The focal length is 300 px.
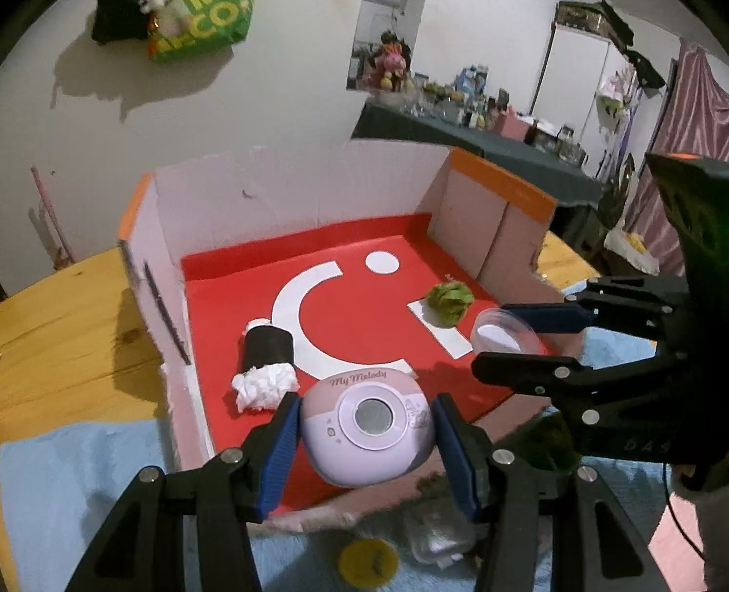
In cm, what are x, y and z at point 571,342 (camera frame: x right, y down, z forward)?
(16.9, 3.5, 20.1)

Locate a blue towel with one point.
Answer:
(74, 478)

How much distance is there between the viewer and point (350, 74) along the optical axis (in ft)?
2.93

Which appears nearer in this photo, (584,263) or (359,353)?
(359,353)

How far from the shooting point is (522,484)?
0.06 meters

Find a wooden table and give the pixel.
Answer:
(64,321)

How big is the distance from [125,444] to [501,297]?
32.5 cm

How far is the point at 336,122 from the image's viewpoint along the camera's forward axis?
3.333 ft

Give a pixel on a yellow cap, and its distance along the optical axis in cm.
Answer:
(367,562), 9.9 cm

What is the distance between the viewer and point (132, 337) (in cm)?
19.0

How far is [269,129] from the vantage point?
95.1 cm

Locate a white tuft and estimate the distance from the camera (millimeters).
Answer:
(266, 387), 152 millimeters

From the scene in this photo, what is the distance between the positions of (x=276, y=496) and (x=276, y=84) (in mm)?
1153

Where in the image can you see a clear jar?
(438, 541)

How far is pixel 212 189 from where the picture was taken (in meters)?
0.20

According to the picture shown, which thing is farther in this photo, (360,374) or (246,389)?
(246,389)

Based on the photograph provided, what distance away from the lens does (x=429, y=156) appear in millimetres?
247

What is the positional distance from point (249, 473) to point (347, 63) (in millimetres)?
1202

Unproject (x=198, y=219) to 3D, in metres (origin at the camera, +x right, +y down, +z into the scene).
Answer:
(-0.130, -0.063, 0.206)

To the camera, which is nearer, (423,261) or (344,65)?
(423,261)

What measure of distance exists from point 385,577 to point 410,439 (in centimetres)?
8.2

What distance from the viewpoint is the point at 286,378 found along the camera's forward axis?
0.16 metres

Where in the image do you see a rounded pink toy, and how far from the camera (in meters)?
[369,431], 0.096 meters
